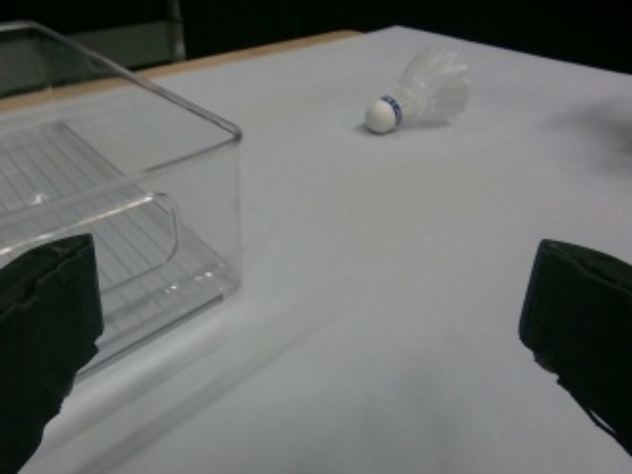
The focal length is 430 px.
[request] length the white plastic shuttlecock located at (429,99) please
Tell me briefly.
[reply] 73 mm, roughly.
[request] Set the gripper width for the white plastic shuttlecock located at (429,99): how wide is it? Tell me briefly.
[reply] Something like 51 mm.
